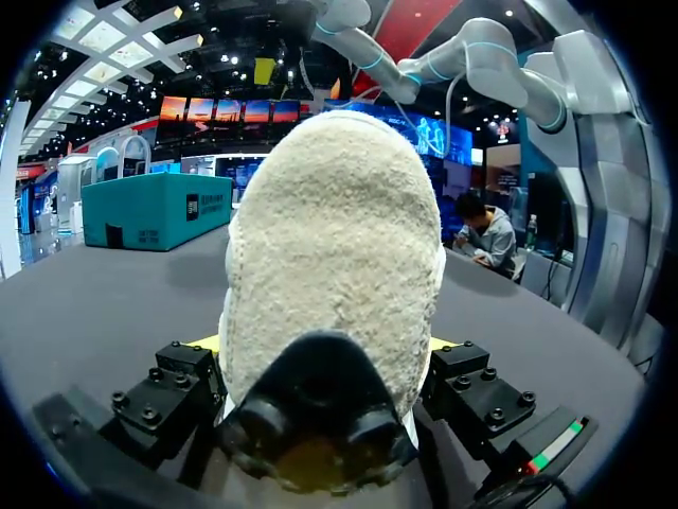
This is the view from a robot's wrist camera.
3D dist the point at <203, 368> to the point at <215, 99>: 5.72 metres
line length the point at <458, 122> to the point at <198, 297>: 5.57 metres
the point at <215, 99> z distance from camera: 3.69 metres
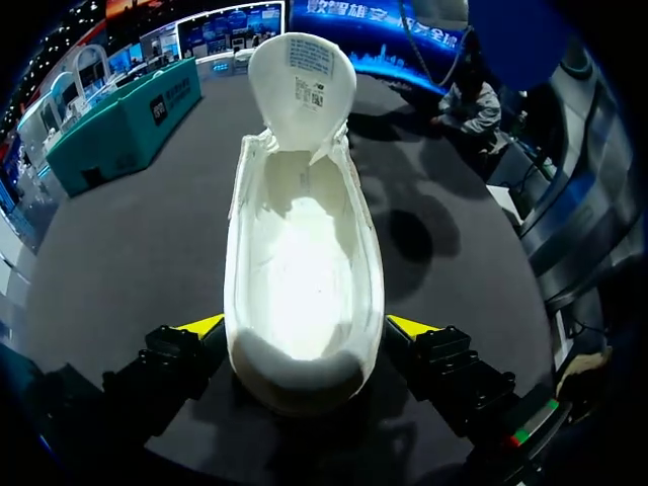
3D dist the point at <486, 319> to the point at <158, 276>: 0.35 metres
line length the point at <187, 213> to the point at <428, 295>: 0.28 metres
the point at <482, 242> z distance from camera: 0.22 metres
